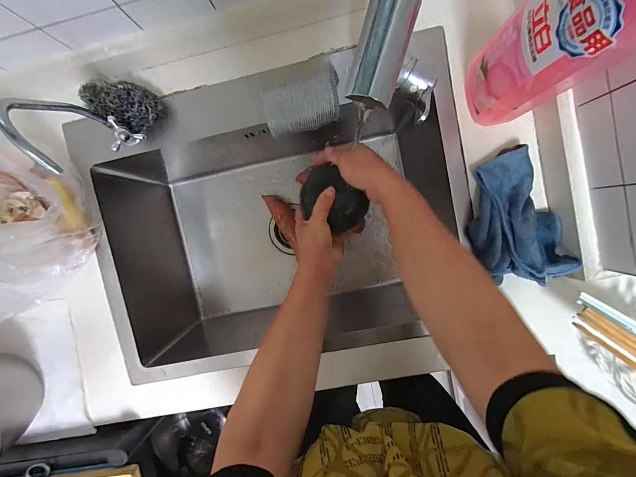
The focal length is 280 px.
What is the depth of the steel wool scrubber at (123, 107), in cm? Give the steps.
Edges: (84, 83), (161, 121)
Real size ~ 12.4 cm
Size in pixels = sqrt((161 - 84)**2 + (121 - 83)**2) = 86 px
Depth = focal length * real size / size in pixels = 280 * 12.4 / 86 = 40.4 cm
